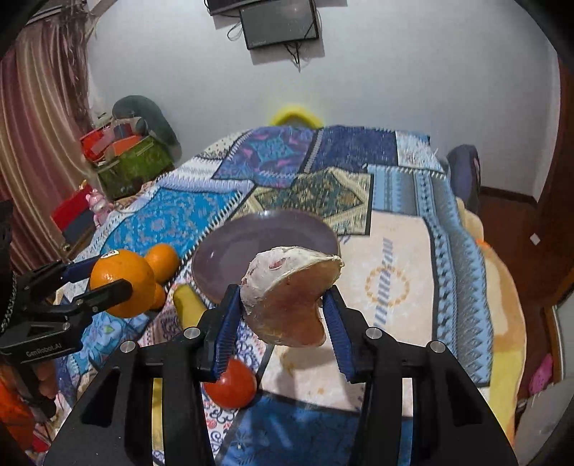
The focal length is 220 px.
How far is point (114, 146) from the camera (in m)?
1.04
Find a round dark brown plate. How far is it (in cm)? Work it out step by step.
Location: (222, 257)
Edges: (192, 275), (323, 221)
Size in the image = √((323 − 192)² + (275 − 221)²) = 142 px
True size ≈ 19.6 cm
Depth = focal length × true size ÷ size in the image = 220 × 19.6 ÷ 142 = 30.4 cm
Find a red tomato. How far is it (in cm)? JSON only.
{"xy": [234, 390], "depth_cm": 14.8}
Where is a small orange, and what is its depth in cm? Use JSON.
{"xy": [162, 256], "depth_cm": 28.4}
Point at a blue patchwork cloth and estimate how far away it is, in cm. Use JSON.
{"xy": [269, 156], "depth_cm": 51.8}
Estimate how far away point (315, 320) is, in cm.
11.8
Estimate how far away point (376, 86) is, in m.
0.93
